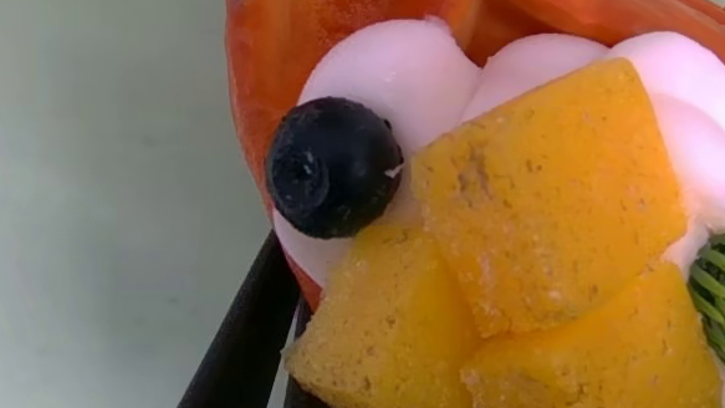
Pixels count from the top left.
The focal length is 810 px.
> I'd like to know the distance between the spot at column 475, row 46 and the spot at column 573, row 304.
A: 3.7 cm
B: 5.6 cm
A: 3.7 cm
> Give me the direct distance from the spot at column 394, row 203 to the spot at column 27, row 112.
A: 8.4 cm
B: 14.1 cm
A: 8.4 cm
> Could you check if the spot at column 197, row 239 is closer to the camera than 34 cm?
A: Yes
B: No
A: Yes
> How far would I have to move to get from the spot at column 197, row 239 to the spot at column 296, row 210 in a straight line?
A: 25.7 cm
B: 6.4 cm
C: 12.9 cm
D: 3.2 cm
B: 6.4 cm
> The spot at column 701, row 129: less than 4.5 cm from camera?
A: Yes
B: No
B: No
> Depth estimate for the spot at column 475, row 46, please.
A: 6.7 cm
B: 9.5 cm
C: 4.8 cm
D: 3.4 cm
B: 9.5 cm
